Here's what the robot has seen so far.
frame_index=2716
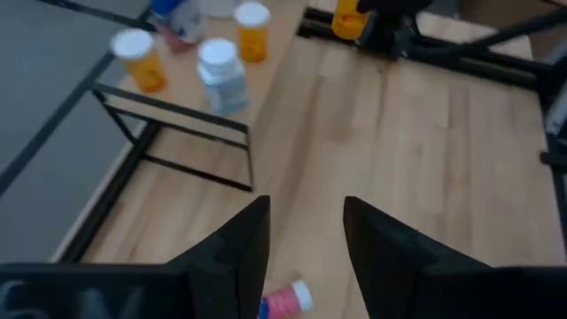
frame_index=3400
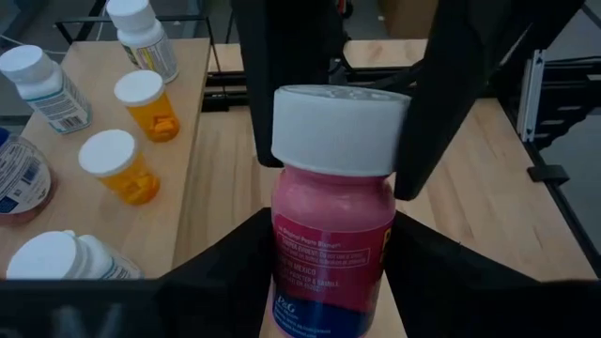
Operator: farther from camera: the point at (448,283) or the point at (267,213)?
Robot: The point at (267,213).
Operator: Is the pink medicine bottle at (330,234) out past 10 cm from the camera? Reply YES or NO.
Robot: NO.
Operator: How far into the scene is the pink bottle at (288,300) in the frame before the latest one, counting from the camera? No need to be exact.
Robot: 38 cm.
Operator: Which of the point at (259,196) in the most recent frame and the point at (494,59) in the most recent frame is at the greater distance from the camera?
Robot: The point at (259,196) in the most recent frame.
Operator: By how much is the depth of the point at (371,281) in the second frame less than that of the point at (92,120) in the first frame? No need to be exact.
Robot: 142 cm.
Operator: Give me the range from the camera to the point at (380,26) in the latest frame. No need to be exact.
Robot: 215 cm.
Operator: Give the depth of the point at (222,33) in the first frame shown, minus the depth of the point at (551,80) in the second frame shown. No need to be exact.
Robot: -16 cm.
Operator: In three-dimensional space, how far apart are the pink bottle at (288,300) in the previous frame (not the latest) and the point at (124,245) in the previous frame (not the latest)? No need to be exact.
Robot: 26 cm.
